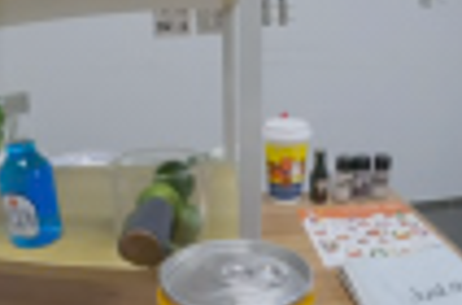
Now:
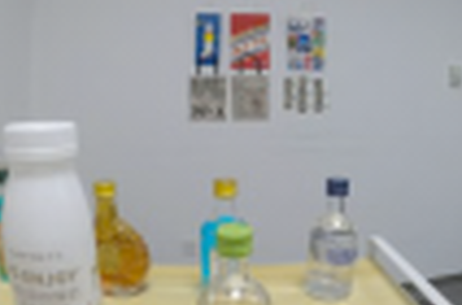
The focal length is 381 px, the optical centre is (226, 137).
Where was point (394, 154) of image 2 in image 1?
[362, 69]
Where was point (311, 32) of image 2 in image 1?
out of view
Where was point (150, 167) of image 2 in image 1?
[117, 84]
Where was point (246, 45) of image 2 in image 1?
out of view
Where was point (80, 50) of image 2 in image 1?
out of view
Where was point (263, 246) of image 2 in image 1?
hidden
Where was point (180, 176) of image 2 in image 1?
[146, 92]
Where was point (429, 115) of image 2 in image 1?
[398, 32]
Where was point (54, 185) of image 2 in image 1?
out of view
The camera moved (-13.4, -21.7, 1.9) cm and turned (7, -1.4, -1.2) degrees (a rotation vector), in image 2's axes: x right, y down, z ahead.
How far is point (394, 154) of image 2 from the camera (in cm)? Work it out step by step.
Same point in image 1: (362, 69)
Lens distortion: too large to triangulate
Estimated depth ≈ 203.8 cm
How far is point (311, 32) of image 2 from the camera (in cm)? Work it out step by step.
Same point in image 1: out of view, so can't triangulate
Estimated depth ≈ 195.2 cm
